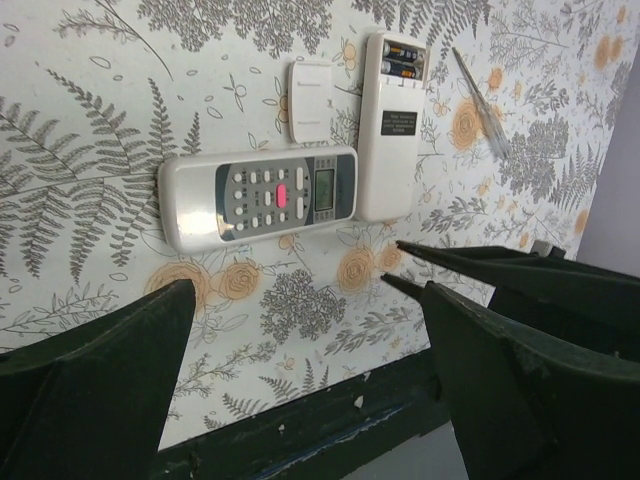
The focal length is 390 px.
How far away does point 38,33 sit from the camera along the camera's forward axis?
6.57 inches

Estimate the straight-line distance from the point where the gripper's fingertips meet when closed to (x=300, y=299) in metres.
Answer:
0.152

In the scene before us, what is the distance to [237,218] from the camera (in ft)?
0.752

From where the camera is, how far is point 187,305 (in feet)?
0.470

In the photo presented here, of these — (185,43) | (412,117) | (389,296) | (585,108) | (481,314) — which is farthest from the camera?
(585,108)

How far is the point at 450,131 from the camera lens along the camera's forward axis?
0.349 meters

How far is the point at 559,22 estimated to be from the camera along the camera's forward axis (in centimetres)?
40.6

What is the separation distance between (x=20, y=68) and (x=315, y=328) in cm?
24.4

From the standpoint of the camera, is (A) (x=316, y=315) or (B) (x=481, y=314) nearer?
(B) (x=481, y=314)

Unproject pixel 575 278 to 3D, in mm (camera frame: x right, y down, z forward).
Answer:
(116, 15, 172)

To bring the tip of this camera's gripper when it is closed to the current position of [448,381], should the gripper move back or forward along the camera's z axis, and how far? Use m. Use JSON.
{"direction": "back", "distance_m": 0.025}

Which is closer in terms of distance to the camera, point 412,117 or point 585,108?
point 412,117

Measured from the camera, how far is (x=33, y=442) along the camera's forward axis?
0.213 ft

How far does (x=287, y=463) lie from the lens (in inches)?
13.49

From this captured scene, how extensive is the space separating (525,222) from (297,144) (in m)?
0.358

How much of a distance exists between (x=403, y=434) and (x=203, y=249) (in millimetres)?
358

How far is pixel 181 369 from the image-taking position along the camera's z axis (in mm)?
254

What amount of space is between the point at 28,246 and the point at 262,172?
4.87 inches

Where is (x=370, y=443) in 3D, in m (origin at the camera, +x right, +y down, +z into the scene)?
(0.062, 0.212, 0.413)

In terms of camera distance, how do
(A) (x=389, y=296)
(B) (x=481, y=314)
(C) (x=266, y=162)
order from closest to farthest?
(B) (x=481, y=314) → (C) (x=266, y=162) → (A) (x=389, y=296)

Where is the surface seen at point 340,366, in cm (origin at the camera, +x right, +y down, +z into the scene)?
(2.5, 10.9, 34.8)

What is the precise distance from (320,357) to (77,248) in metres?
0.205

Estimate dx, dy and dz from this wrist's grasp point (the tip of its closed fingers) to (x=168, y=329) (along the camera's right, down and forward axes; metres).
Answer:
(-0.044, 0.009, -0.025)

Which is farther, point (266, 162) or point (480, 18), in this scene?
point (480, 18)

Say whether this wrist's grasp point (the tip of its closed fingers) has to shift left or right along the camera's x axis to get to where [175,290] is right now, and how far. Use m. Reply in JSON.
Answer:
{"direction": "left", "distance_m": 0.045}

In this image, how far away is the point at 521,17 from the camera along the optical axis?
364 mm

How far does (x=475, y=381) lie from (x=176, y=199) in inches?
6.47
